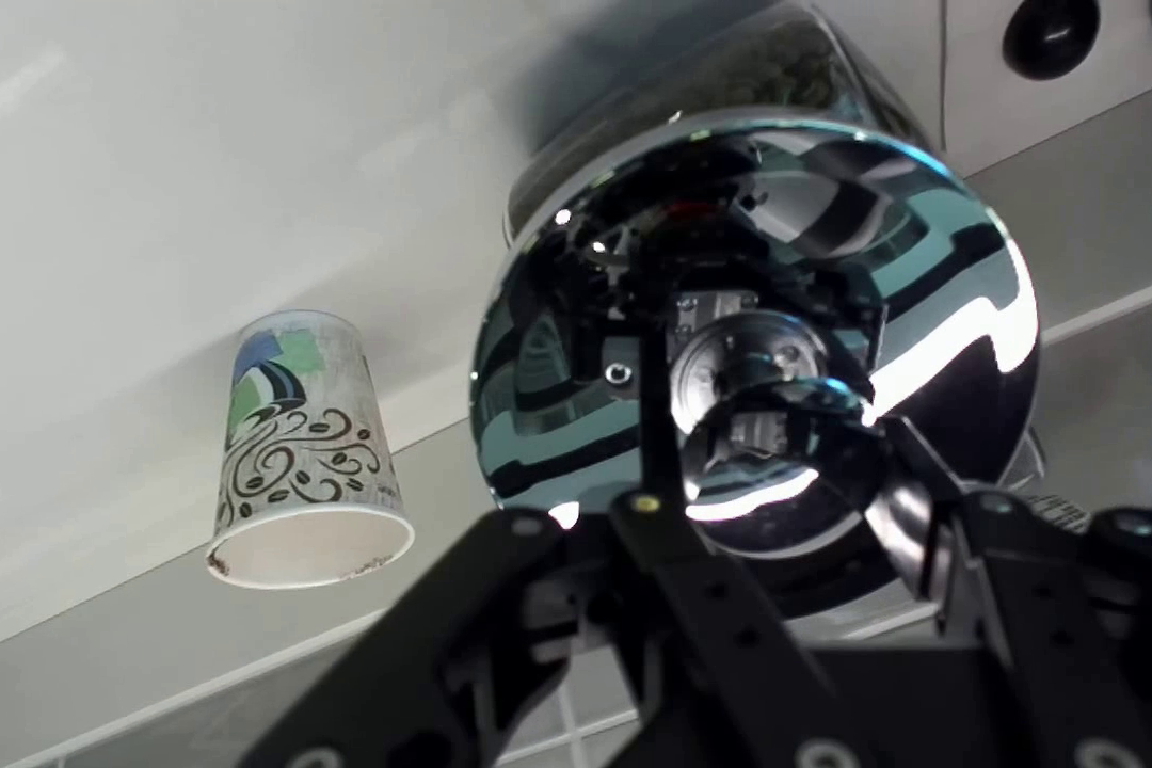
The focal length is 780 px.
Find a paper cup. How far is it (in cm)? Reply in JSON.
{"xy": [283, 540], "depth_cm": 36.5}
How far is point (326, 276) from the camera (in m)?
0.366
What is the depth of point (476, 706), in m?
0.097
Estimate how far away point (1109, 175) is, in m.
0.402
